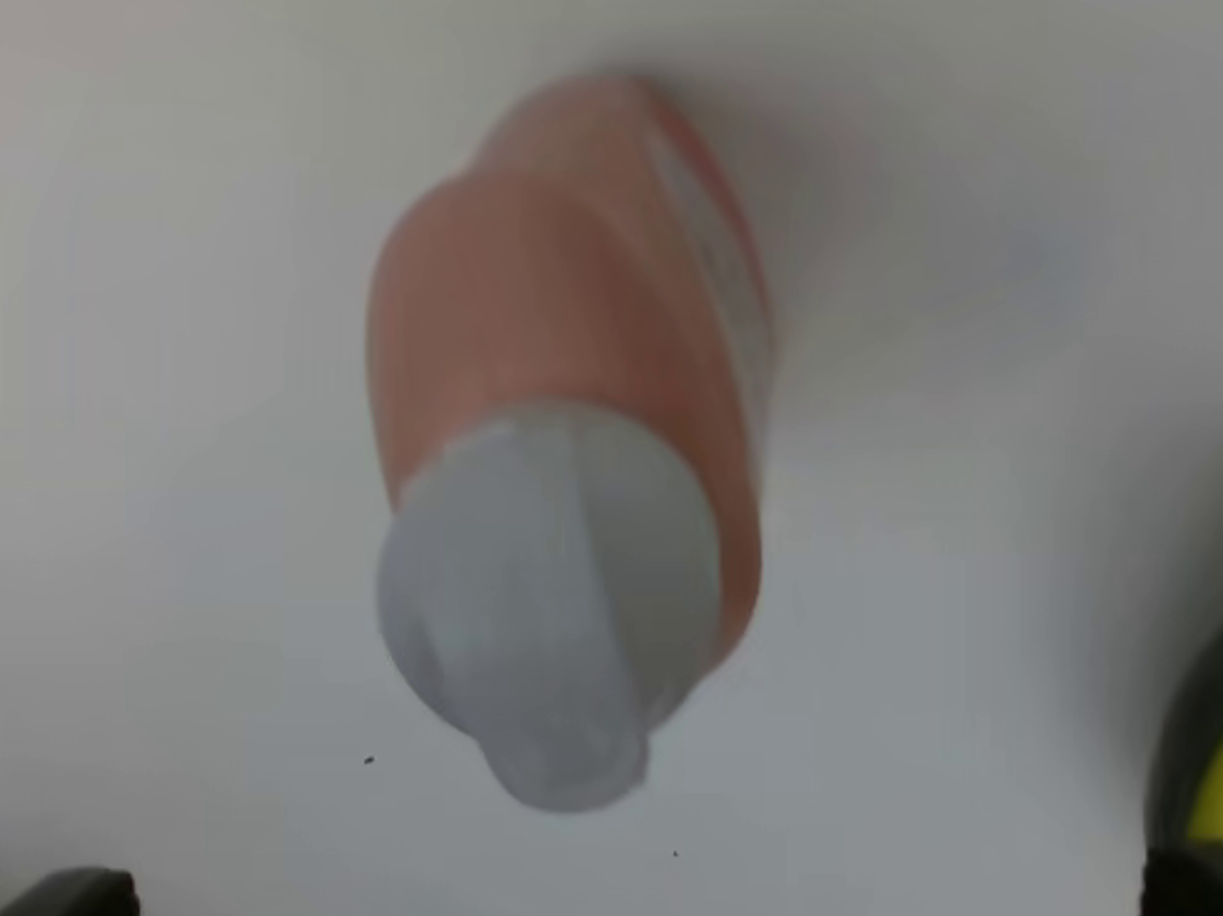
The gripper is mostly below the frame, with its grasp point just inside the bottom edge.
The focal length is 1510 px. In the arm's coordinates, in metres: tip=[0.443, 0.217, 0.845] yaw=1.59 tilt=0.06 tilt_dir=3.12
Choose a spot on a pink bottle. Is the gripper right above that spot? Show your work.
Pink bottle: pixel (572, 345)
Spot straight below the gripper: (633, 457)
Gap right in the image ≈ -0.007 m
Gap up in the image ≈ 0.035 m
Image right, in the arm's axes = (cos(yaw), sin(yaw)) = (cos(1.59), sin(1.59)) = (-0.019, 1.000)
Image up, in the arm's axes = (-sin(yaw), cos(yaw)) = (-1.000, -0.019)
Move = gap right · image right + gap up · image up = -0.007 · (-0.019, 1.000) + 0.035 · (-1.000, -0.019) = (-0.035, -0.008) m
New position = tip + move = (0.443, 0.217) + (-0.035, -0.008) = (0.408, 0.209) m
Distance to move = √((-0.035)² + (-0.008)²) = 0.036 m
Lined up (within 0.02 m)? 0.036 ≥ 0.02, so no
